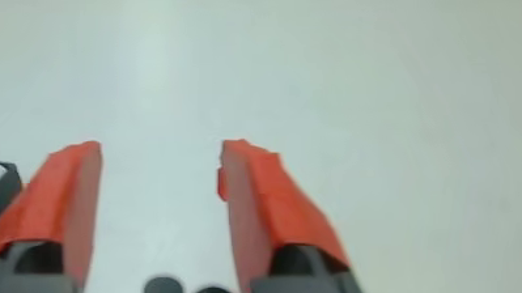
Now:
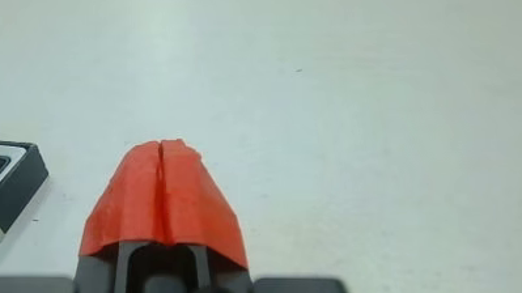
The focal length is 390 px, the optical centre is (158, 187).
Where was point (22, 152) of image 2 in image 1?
[2, 170]
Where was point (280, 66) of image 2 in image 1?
[249, 103]
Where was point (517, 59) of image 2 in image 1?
[460, 109]
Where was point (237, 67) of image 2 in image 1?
[210, 101]
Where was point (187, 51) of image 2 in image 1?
[166, 84]
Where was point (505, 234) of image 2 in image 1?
[430, 265]
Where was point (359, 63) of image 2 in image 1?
[319, 105]
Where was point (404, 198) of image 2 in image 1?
[345, 228]
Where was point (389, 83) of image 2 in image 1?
[344, 124]
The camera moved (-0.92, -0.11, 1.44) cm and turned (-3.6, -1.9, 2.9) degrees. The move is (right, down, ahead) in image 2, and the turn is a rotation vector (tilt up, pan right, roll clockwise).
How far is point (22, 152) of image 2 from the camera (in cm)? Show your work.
Same point in image 1: (2, 170)
Lens distortion: small
Corrected for the turn = (2, 170) rotated by (3.6, 1.9, -2.9) degrees = (15, 153)
Parallax in x = 15 - 22 = -7 px, too small to triangulate
Depth ≈ 19.1 cm
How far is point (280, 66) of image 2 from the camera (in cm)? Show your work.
Same point in image 1: (249, 103)
Lens distortion: small
Corrected for the turn = (249, 103) rotated by (3.6, 1.9, -2.9) degrees = (259, 71)
Parallax in x = 259 - 280 = -21 px
Pixels from centre = 259 - 158 = 101 px
Depth = (focal length × move right - pixels from centre × move ahead) / parallax = (390 × (-0.92) - 101 × 1.44) / (-21) = (-358.8 - 145.44) / (-21) = -504.24 / (-21) = 24.0 cm
